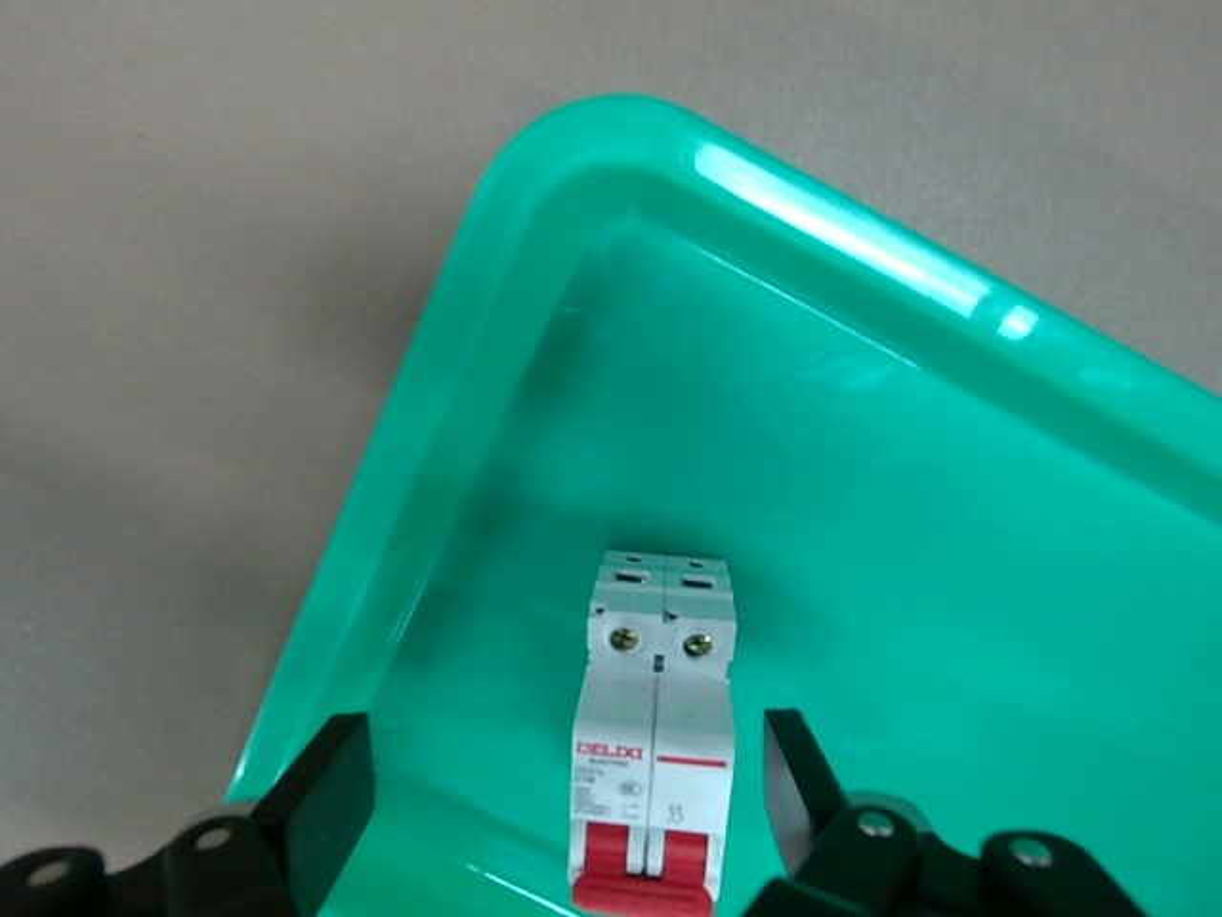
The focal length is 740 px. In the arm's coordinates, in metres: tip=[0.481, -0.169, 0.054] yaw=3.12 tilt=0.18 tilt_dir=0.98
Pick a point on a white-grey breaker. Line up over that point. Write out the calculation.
White-grey breaker: pixel (650, 755)
Spot straight below the gripper: (566, 730)
Offset right in the picture ≈ 0.019 m
Offset up in the picture ≈ 0.000 m
Picture right, in the arm's axes = (cos(yaw), sin(yaw)) = (cos(3.12), sin(3.12)) = (-1.000, 0.022)
Picture up, in the arm's axes = (-sin(yaw), cos(yaw)) = (-0.022, -1.000)
Move = offset right × picture right + offset up × picture up = 0.019 × (-1.000, 0.022) + 0.000 × (-0.022, -1.000) = (-0.019, 0.000) m
New position = tip + move = (0.481, -0.169) + (-0.019, 0.000) = (0.462, -0.169) m
Distance to move = √((-0.019)² + 0.000²) = 0.019 m
Lined up before moving (within 0.02 m)? 0.019 < 0.02, so yes
